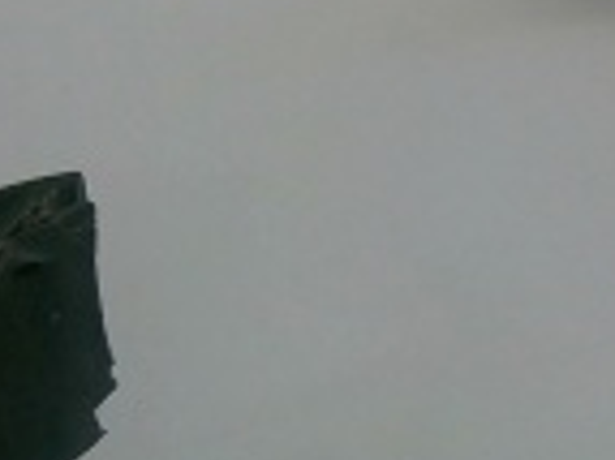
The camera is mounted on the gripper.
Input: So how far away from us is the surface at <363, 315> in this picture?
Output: 21.2 centimeters
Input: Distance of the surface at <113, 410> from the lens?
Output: 19.9 centimeters
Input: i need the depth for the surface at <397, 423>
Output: 18.9 centimeters
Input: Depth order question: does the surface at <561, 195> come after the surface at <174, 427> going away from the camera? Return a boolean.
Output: True
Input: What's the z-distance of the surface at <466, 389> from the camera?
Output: 19.3 centimeters
